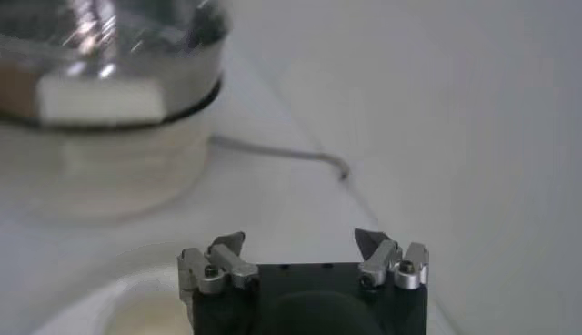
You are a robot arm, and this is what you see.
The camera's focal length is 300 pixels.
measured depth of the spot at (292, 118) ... 26.6 inches.
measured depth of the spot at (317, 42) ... 22.8 inches.
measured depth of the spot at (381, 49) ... 18.1 inches.
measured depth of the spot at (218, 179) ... 19.0 inches.
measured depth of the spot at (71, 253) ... 13.2 inches.
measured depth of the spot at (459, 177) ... 15.2 inches.
